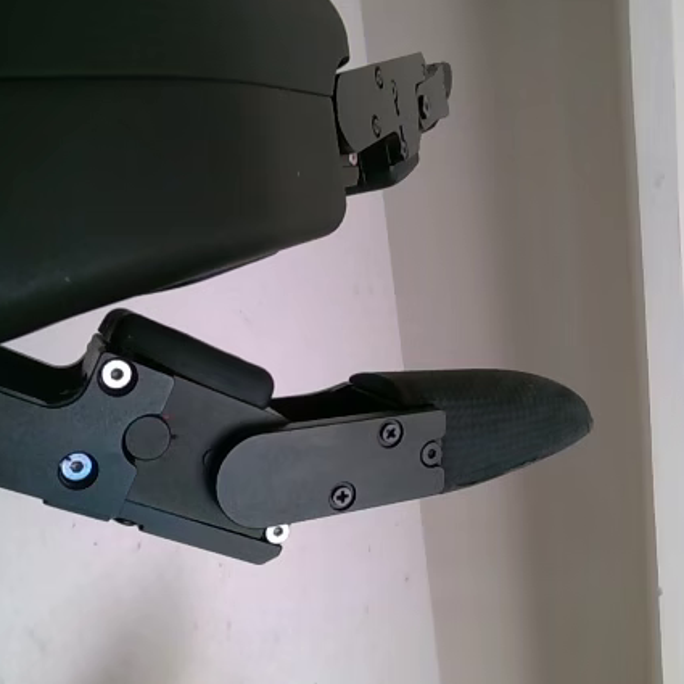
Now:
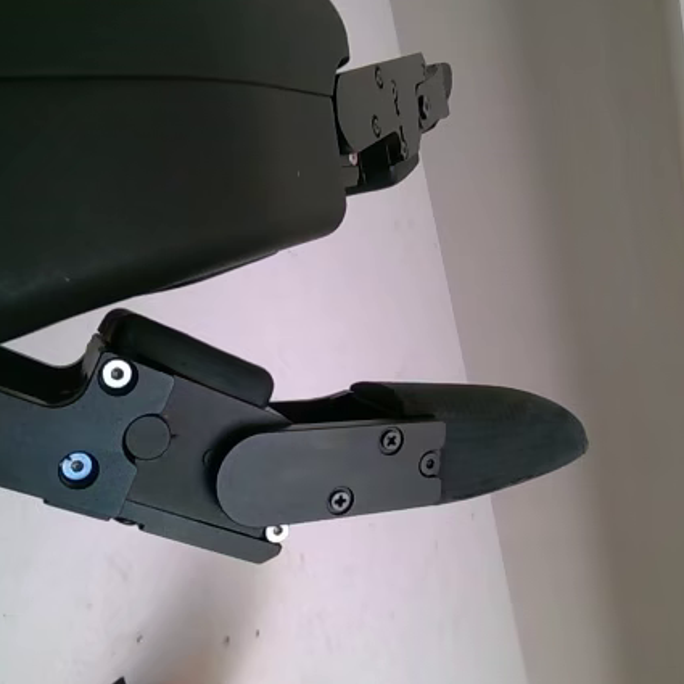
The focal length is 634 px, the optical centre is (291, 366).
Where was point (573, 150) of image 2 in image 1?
[522, 238]
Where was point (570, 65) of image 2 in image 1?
[523, 160]
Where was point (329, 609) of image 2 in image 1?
[252, 679]
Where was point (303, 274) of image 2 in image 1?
[253, 343]
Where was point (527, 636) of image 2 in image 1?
out of view
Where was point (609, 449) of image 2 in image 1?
[540, 524]
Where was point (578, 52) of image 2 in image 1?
[531, 149]
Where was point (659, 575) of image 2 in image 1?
[581, 650]
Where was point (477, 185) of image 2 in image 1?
[430, 262]
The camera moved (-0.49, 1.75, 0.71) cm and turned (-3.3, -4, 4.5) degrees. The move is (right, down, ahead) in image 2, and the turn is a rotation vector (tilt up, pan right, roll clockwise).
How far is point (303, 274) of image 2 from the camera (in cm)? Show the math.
Same point in image 1: (253, 343)
Lens distortion: small
Without the rotation = (253, 343) rotated by (3.3, 4, -4.5) degrees = (294, 308)
Disparity in y = 308 − 274 = 34 px
Pixels from centre = 308 − 366 = -58 px
Depth = (focal length × move down − pixels from centre × move ahead) / disparity = (634 × 1.75 − (-58) × 0.71) / 34 = (1109.5 − (-41.18)) / 34 = 1150.68 / 34 = 33.8 cm
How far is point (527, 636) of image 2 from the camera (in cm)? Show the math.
Same point in image 1: out of view, so can't triangulate
Estimated depth ≈ 65.7 cm
